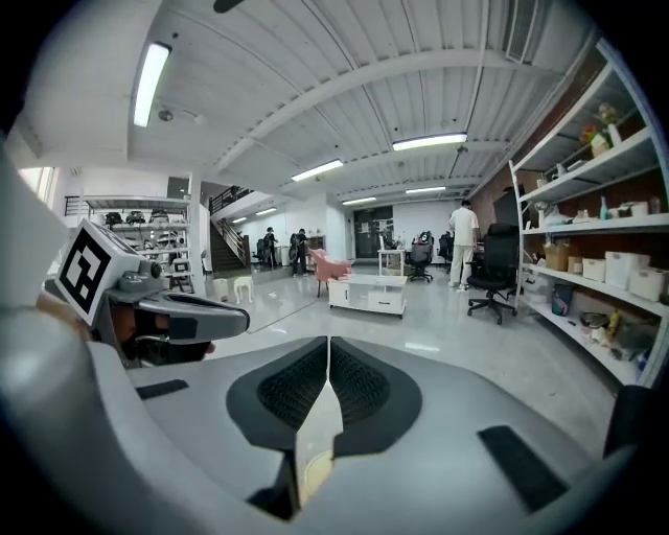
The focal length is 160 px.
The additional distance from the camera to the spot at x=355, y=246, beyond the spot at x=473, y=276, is 4.5 m.
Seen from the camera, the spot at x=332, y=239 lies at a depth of 5.3 m.
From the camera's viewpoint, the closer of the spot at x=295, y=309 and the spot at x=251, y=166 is the spot at x=295, y=309.
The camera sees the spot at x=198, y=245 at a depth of 2.7 m.
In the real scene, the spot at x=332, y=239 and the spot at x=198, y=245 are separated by 3.9 m, point to point.
